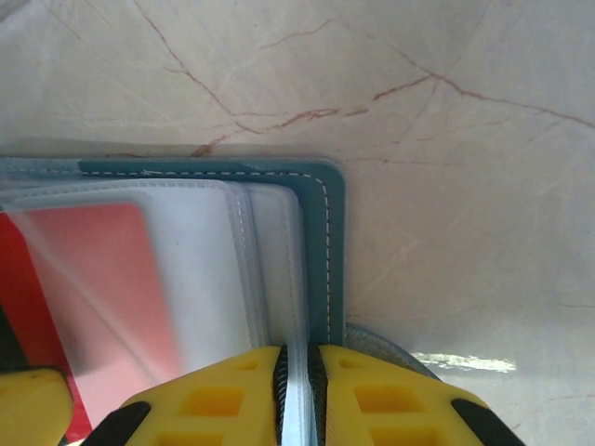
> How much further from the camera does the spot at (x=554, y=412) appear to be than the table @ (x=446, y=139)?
Approximately 24 mm.
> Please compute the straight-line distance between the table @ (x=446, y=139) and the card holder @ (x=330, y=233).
Around 28 mm.
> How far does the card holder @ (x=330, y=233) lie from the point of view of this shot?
Depth: 76 mm.
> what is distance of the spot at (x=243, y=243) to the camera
The camera is 77 mm from the spot at (x=243, y=243).
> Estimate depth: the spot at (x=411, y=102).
Close to 64 mm.
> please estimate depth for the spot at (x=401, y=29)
Its depth is about 59 mm.
